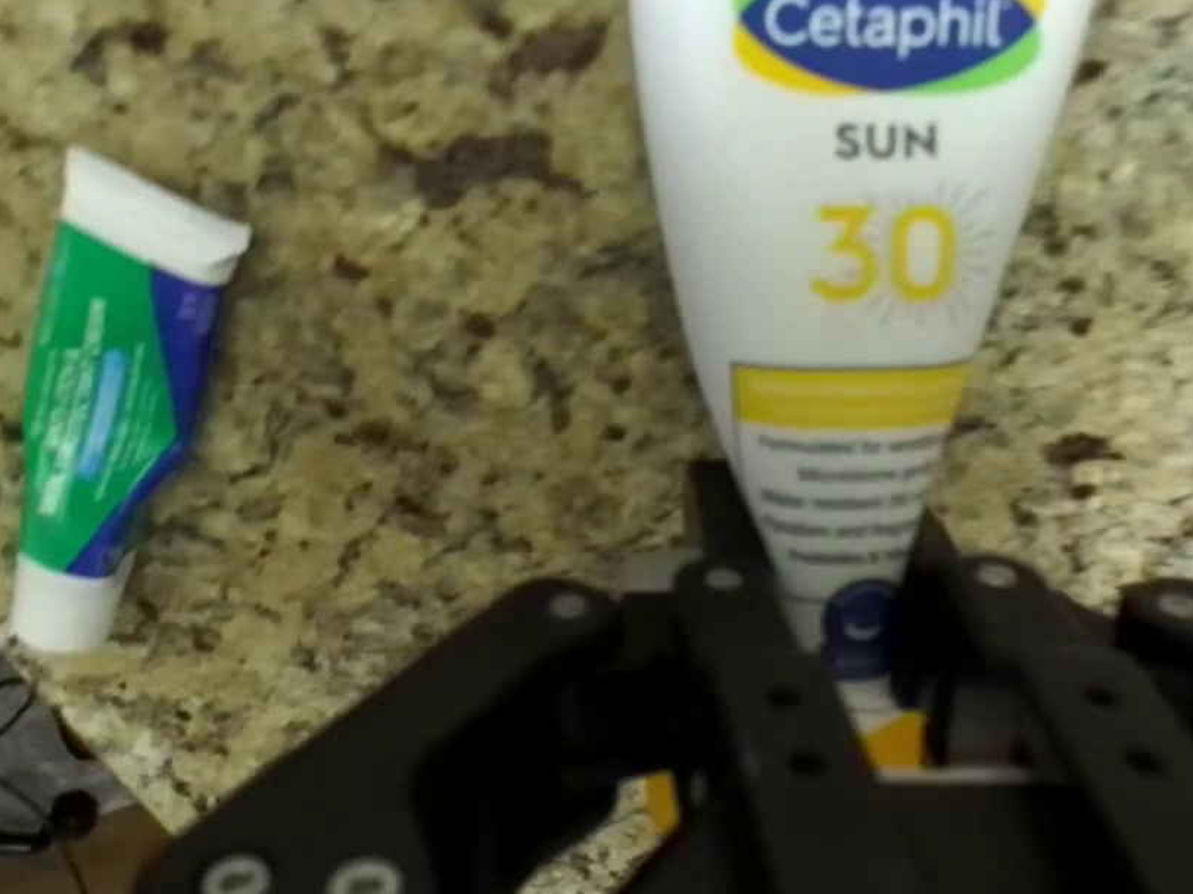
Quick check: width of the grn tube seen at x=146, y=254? 1.4 in.
